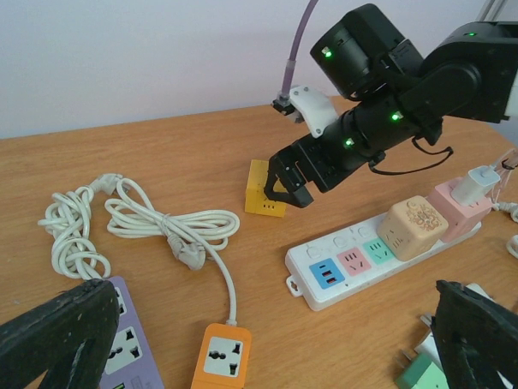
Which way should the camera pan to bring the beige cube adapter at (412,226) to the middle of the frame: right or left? right
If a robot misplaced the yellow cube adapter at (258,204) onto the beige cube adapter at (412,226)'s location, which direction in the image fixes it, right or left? left
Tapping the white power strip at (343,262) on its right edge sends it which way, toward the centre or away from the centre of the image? toward the centre
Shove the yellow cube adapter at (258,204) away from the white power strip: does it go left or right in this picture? left
